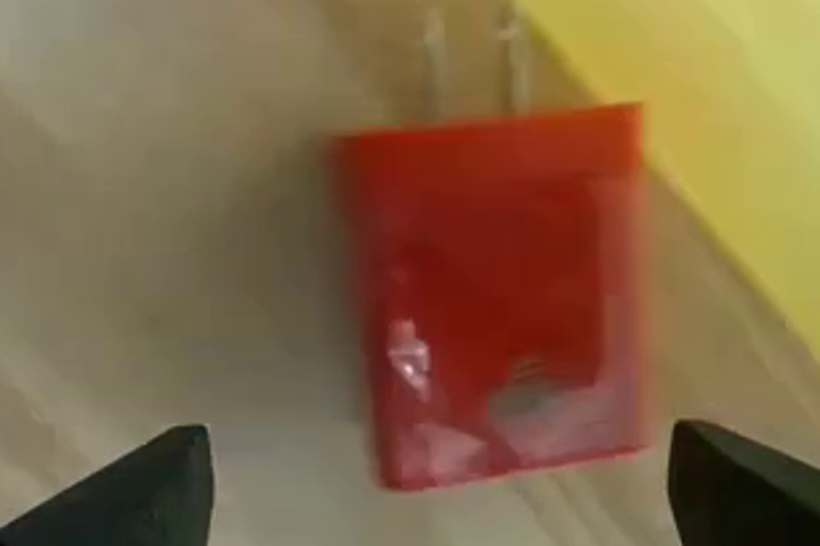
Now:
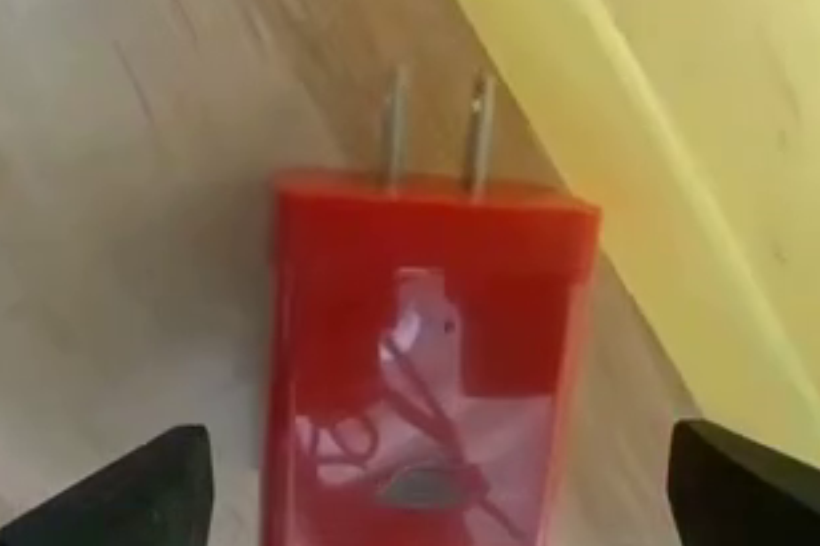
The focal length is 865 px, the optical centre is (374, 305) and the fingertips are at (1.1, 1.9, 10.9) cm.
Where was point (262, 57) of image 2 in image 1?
[297, 34]
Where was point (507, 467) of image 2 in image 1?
[594, 367]
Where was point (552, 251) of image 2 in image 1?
[602, 151]
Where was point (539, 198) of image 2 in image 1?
[578, 108]
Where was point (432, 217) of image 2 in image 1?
[483, 136]
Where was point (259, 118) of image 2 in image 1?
[304, 92]
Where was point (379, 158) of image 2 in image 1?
[422, 102]
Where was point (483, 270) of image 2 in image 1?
[540, 178]
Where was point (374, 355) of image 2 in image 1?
[453, 279]
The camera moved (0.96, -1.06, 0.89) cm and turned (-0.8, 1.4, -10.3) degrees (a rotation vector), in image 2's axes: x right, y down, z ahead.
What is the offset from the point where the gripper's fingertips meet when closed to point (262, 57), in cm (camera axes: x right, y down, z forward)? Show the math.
In image 1: (297, 34)
Lens distortion: small
With the camera's turn undone = (297, 34) rotated by (0.8, -1.4, 10.3) degrees = (327, 9)
Parallax in x = 327 − 262 = 65 px
Pixels from centre = 327 − 374 = -47 px
Depth = (focal length × move right − pixels from centre × move ahead) / parallax = (865 × 0.96 − (-47) × 0.89) / 65 = (830.4 − (-41.83)) / 65 = 872.23 / 65 = 13.4 cm
Right of the camera = (x − centre x) × depth / focal length = (262 − 374) × 13.4 / 865 = -1.7 cm
Down from the camera = (y − centre y) × depth / focal length = (57 − 305) × 13.4 / 865 = -3.8 cm
Offset = (right, down, depth) − fingertips = (-1.7, -3.8, 13.4) − (1.1, 1.9, 10.9) = (-2.8, -5.7, 2.5) cm
Between the fingers? no
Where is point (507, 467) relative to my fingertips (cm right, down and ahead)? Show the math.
In image 1: (594, 367)
Lens distortion: small
With the camera's turn undone = (594, 367) rotated by (0.8, -1.4, 10.3) degrees = (558, 391)
Parallax in y = 391 − 467 = -76 px
Pixels from centre = 391 − 305 = 86 px
Depth = (focal length × move down − pixels from centre × move ahead) / parallax = (865 × (-1.06) − 86 × 0.89) / (-76) = (-916.9 − 76.54) / (-76) = -993.44 / (-76) = 13.1 cm
Right of the camera = (x − centre x) × depth / focal length = (507 − 374) × 13.1 / 865 = 2.0 cm
Down from the camera = (y − centre y) × depth / focal length = (467 − 305) × 13.1 / 865 = 2.5 cm
Offset = (right, down, depth) − fingertips = (2.0, 2.5, 13.1) − (1.1, 1.9, 10.9) = (0.9, 0.6, 2.2) cm
Between the fingers? no
